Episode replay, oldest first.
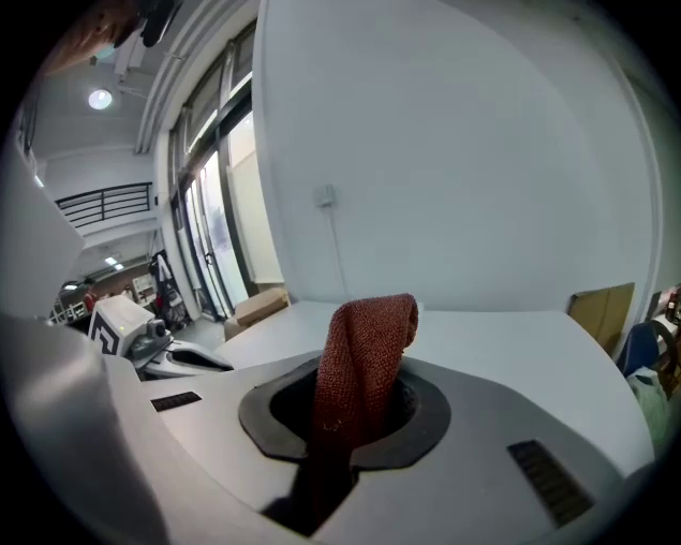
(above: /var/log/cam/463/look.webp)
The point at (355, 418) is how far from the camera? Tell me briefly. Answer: The depth is 6.0 centimeters.
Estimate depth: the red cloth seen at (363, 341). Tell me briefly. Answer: Maybe 7.3 centimeters.
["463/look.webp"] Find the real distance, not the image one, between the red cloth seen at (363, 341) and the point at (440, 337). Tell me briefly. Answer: About 43.0 centimeters apart.
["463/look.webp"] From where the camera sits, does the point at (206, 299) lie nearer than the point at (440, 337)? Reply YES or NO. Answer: NO
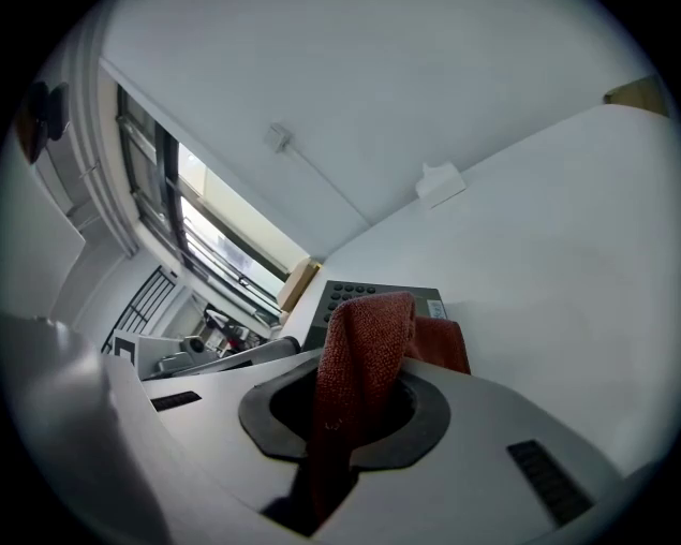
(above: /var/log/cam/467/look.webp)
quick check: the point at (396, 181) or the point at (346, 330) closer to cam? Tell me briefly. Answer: The point at (346, 330), by the look of it.
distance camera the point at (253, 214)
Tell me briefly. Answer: Close to 121.7 centimeters.
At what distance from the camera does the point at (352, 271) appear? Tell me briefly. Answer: Approximately 46.4 centimeters.
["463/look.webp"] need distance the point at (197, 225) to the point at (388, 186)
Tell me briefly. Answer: Estimated: 263.8 centimeters.
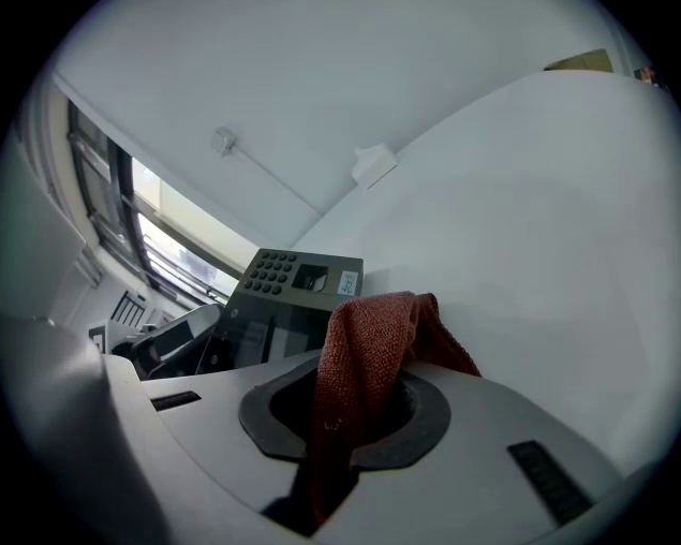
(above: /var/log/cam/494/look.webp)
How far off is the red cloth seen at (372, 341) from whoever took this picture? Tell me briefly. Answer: It's 7.5 centimeters away.
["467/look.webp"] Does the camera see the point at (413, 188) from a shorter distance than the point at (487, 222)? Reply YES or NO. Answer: NO
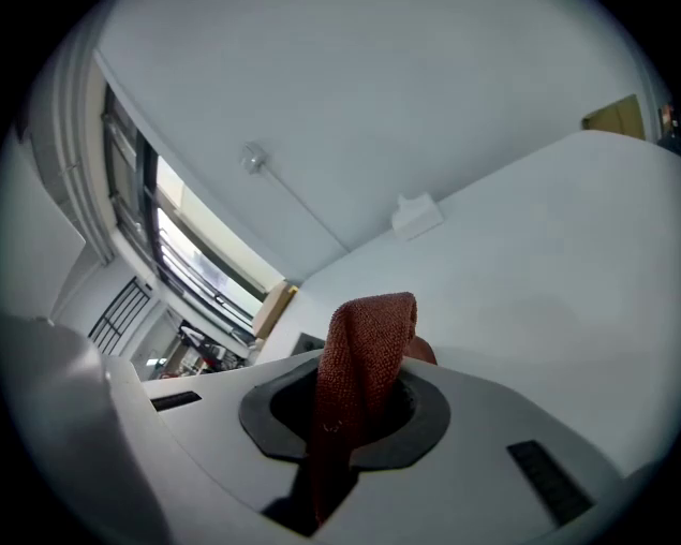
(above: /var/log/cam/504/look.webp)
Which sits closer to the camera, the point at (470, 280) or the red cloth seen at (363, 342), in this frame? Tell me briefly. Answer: That would be the red cloth seen at (363, 342).
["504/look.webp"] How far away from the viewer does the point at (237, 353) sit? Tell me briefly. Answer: Depth: 293.3 centimeters.
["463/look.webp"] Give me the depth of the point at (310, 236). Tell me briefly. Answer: Somewhere near 76.2 centimeters.
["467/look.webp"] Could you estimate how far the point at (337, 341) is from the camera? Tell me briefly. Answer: Approximately 7.4 centimeters.
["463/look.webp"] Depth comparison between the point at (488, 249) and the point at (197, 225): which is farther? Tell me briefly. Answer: The farther one is the point at (197, 225).
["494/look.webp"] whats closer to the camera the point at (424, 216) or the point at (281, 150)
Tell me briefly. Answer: Pretty sure it's the point at (424, 216).
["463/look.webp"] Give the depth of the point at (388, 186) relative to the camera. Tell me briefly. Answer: Approximately 54.8 centimeters.
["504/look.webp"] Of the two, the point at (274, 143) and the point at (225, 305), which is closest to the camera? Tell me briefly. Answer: the point at (274, 143)
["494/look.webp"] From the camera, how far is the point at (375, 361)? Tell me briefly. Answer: It's roughly 7.2 centimeters from the lens.
